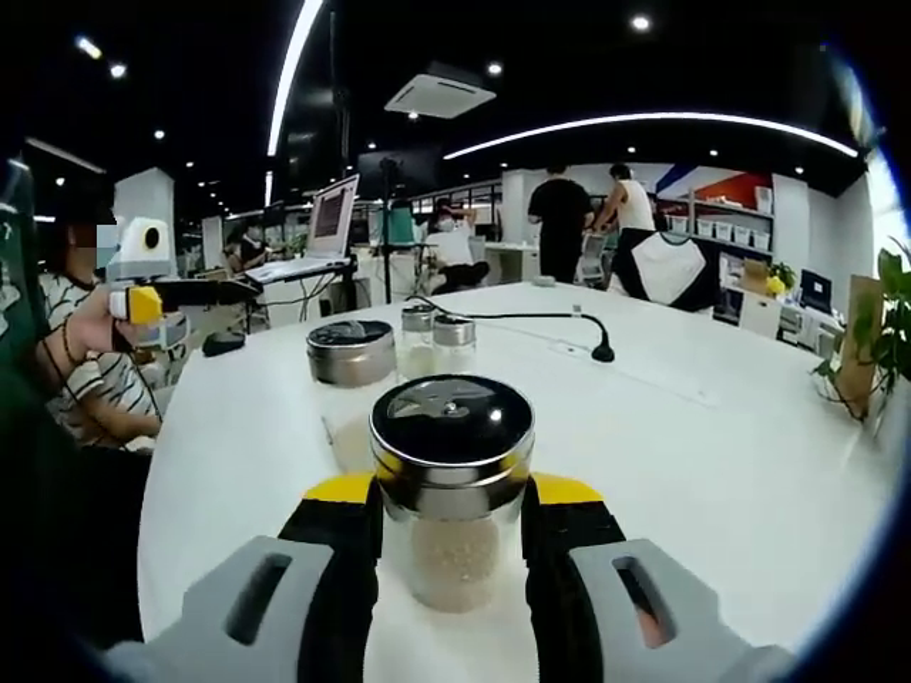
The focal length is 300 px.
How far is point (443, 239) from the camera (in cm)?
253.5
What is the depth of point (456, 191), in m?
5.662
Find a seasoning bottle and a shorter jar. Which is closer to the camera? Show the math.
Seasoning bottle: pixel (450, 434), depth ≈ 8.3 cm
Shorter jar: pixel (453, 333), depth ≈ 29.5 cm
Depths: 8.3 < 29.5
Closer to the camera: seasoning bottle
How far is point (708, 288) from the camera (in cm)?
75.9
